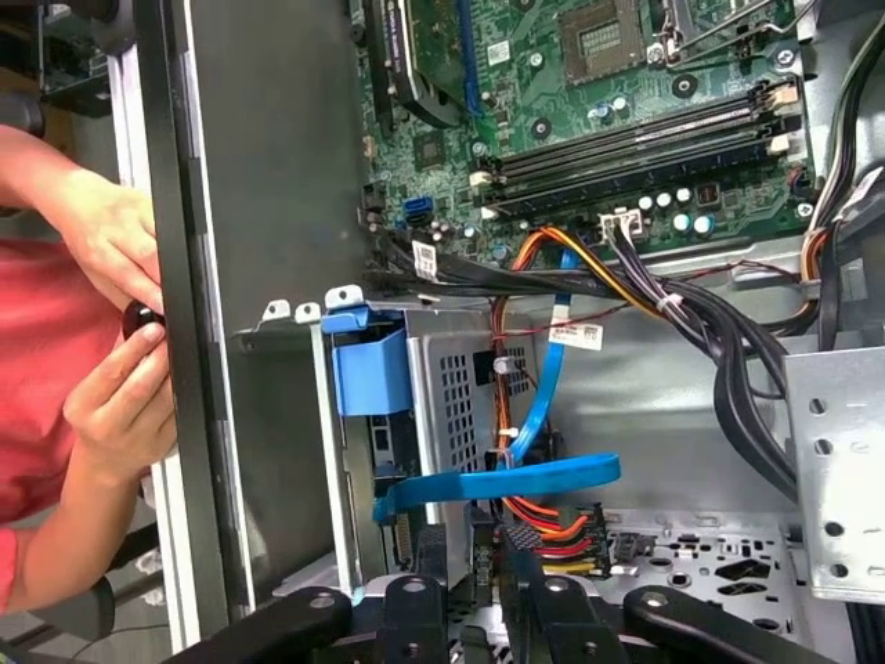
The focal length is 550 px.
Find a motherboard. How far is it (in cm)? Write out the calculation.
Pixel: (582, 116)
Opposite edges: (362, 132), (805, 132)
Size in pixels = 805 - 362 = 443 px
Real size ≈ 25.2 cm
Depth = focal length · real size / size in pixels = 550 · 25.2 / 443 = 31.3 cm
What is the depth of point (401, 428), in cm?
20.5
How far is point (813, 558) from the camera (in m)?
0.13
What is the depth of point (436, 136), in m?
0.34
